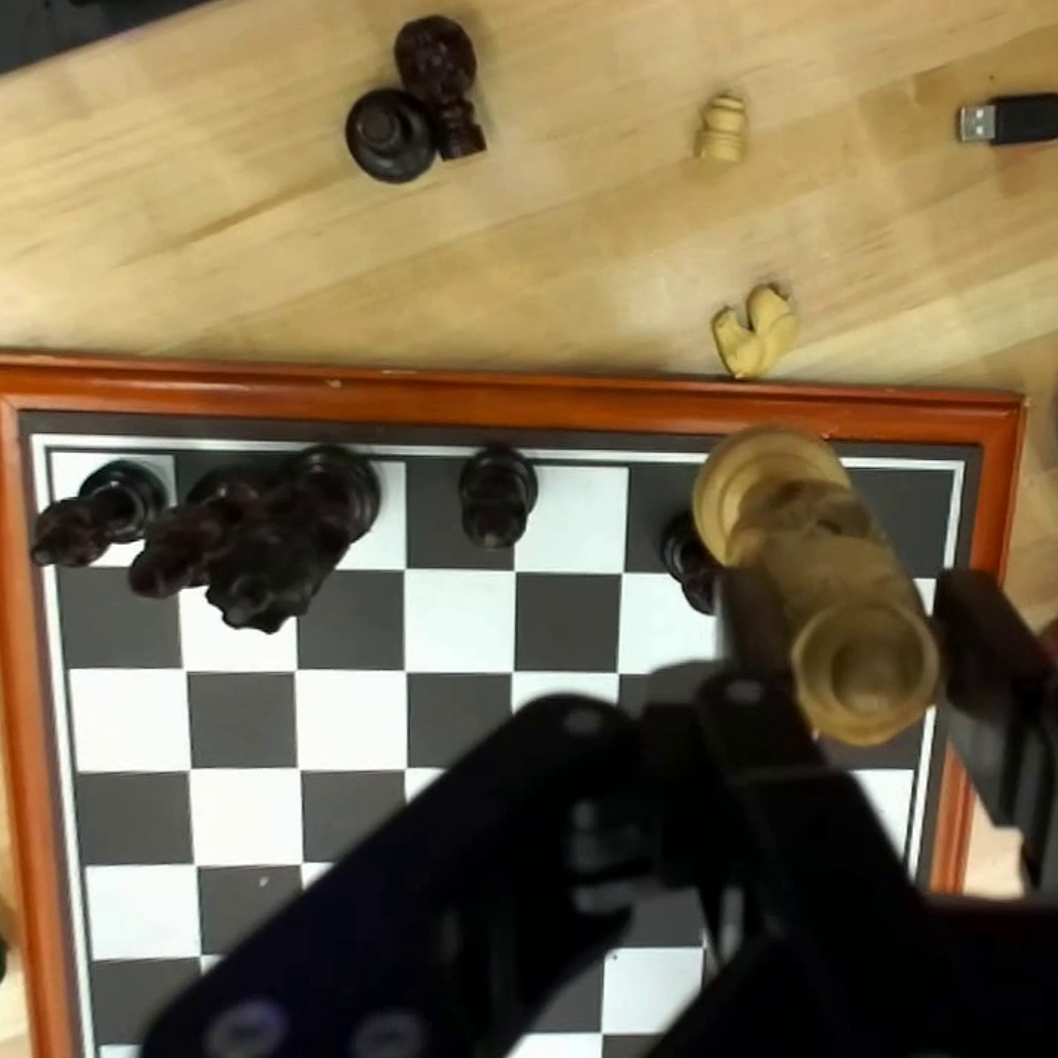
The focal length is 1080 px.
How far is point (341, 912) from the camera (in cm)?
8.9
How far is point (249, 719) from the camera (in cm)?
39.8
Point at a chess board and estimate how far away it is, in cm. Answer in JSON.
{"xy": [227, 749], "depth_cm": 40.0}
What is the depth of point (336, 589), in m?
0.390
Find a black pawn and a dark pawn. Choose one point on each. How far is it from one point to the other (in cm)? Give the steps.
Black pawn: pixel (385, 130), depth ≈ 35.0 cm
Dark pawn: pixel (102, 520), depth ≈ 33.8 cm
Difference in the image plane ≈ 15.2 cm
Depth difference = 35.0 − 33.8 = 1.2 cm
Total distance = √(difference in the image plane² + depth difference²) = √(15.2² + 1.2²) = 15.2 cm
